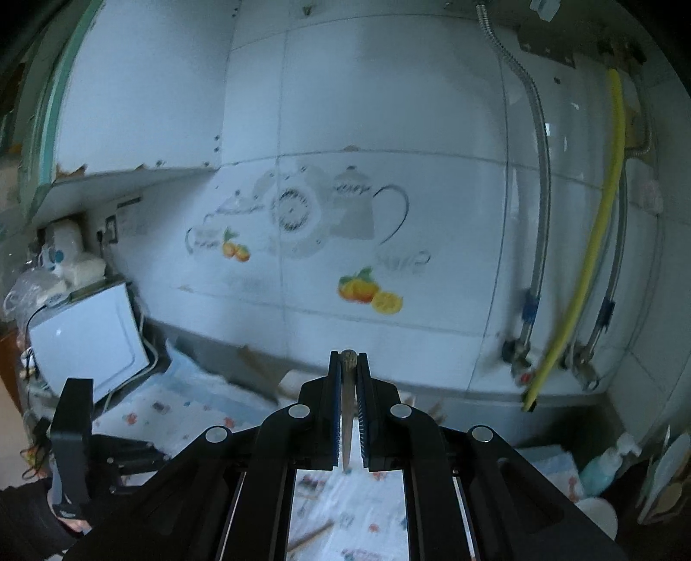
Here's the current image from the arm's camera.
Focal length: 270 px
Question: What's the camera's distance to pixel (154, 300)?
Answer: 57.9 centimetres

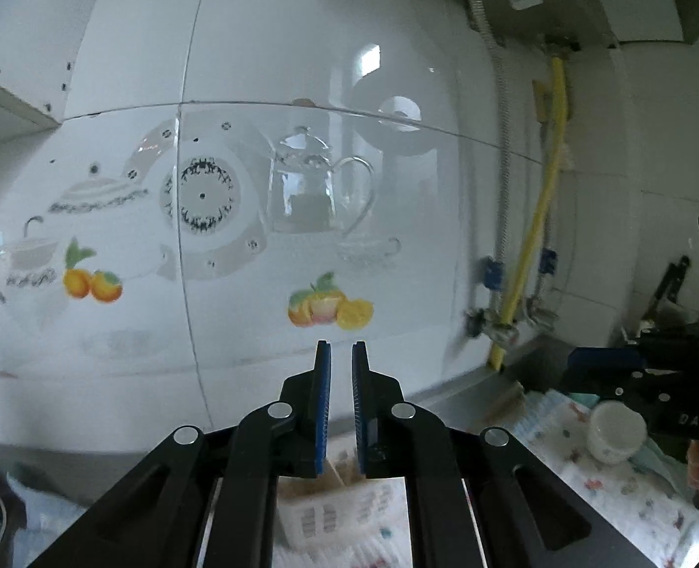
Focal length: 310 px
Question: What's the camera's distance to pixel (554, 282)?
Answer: 54.5 centimetres

